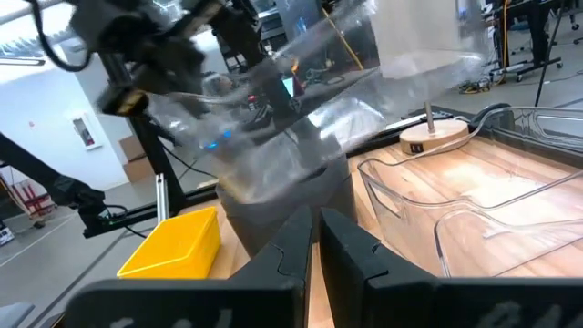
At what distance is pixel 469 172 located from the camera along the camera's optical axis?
503 millimetres

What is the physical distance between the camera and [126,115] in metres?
0.35

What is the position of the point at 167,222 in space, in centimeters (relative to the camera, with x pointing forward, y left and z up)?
(53.8, 22.4, -10.5)

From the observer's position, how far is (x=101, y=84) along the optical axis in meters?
4.56

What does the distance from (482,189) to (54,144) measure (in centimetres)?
565.9

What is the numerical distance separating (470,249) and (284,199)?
237mm

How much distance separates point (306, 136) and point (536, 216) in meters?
0.31

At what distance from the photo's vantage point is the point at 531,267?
0.989 ft

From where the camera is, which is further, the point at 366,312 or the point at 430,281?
the point at 366,312

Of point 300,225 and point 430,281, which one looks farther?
point 300,225

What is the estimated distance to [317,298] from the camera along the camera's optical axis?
1.124 feet

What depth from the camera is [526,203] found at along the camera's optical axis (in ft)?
1.26

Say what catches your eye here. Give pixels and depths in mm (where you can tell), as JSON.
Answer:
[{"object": "dark grey basket", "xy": [291, 197], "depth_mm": 418}, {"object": "clear basket", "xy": [301, 100]}]

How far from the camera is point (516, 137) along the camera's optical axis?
20.24 inches

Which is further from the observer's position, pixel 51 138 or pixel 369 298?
pixel 51 138

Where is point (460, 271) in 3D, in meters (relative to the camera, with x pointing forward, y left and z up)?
(0.320, -0.187, -0.117)

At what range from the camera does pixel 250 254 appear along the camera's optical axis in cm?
46.1

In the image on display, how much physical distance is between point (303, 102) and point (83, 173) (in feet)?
18.05
